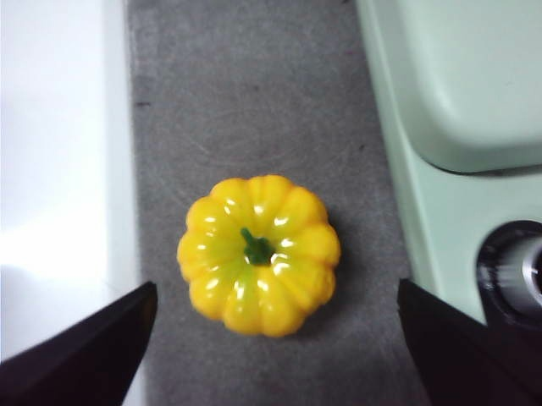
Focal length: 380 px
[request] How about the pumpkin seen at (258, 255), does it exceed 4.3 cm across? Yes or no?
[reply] yes
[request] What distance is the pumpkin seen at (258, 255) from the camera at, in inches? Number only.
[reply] 6.6
